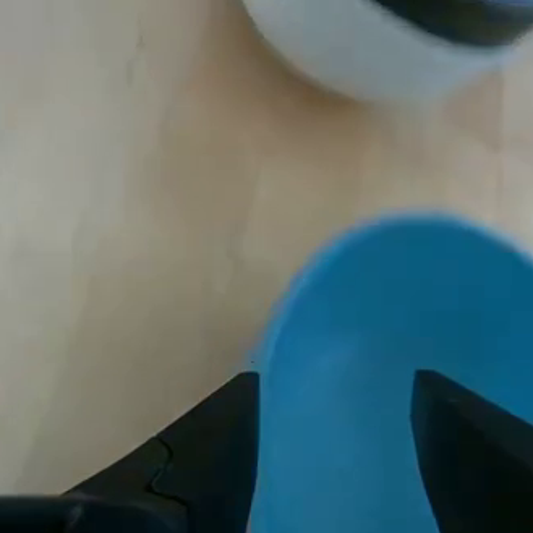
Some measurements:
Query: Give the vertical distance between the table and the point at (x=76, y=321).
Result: 0.0 centimeters.
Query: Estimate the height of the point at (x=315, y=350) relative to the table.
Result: 1.7 centimeters.
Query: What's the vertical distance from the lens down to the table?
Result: 18.5 centimeters.
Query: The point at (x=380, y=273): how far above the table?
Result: 4.5 centimeters.
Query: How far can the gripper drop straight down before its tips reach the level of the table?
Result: 9.3 centimeters.
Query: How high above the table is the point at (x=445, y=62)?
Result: 7.3 centimeters.
